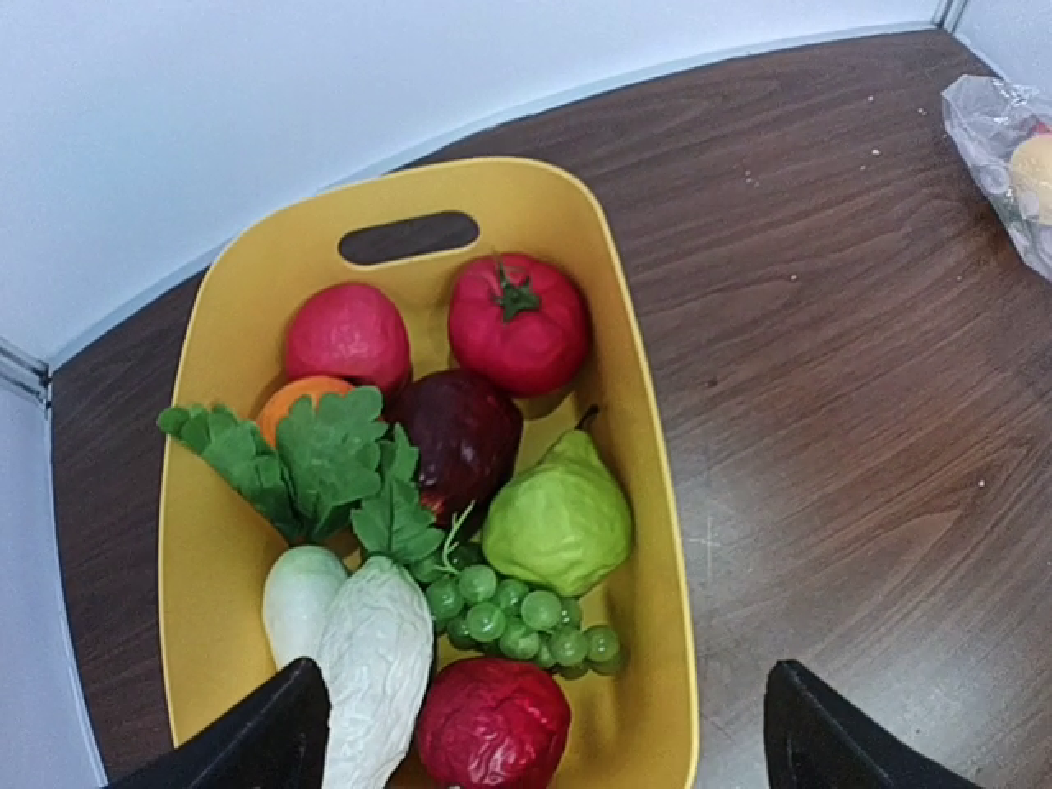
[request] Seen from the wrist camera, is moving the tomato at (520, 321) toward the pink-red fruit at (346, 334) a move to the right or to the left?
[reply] Left
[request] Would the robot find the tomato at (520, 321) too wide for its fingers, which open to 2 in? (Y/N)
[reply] Y
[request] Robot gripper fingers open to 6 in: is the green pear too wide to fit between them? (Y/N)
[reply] N
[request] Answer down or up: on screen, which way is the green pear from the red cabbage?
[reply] Up
